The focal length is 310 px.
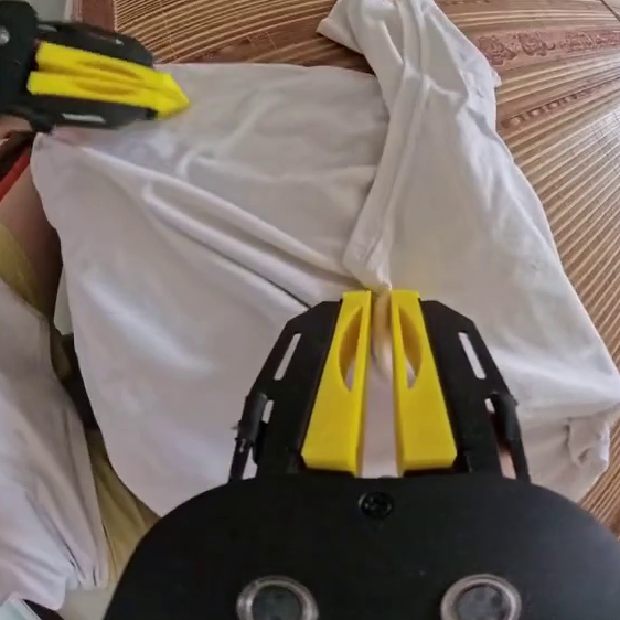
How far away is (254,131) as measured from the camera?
231mm

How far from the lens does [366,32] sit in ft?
0.712

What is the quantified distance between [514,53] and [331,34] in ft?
0.821

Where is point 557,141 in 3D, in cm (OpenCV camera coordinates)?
(27.8, -18.8, 24.2)

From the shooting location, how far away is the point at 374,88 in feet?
0.749

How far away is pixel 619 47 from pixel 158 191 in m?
0.864

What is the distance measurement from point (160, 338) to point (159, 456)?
3.61 inches

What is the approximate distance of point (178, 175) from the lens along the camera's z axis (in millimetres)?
226

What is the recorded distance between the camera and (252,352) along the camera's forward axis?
0.222m

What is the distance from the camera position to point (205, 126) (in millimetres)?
233

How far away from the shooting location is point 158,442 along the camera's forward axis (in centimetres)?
22.1

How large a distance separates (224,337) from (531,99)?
41.1cm

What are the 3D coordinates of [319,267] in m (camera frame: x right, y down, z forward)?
(0.006, -0.029, 0.210)

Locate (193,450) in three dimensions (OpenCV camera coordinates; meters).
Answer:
(-0.091, 0.106, 0.222)

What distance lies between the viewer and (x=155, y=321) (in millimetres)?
226

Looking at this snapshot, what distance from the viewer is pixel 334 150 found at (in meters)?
0.226

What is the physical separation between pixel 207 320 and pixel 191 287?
0.090 ft

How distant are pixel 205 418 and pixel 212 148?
20.7 centimetres
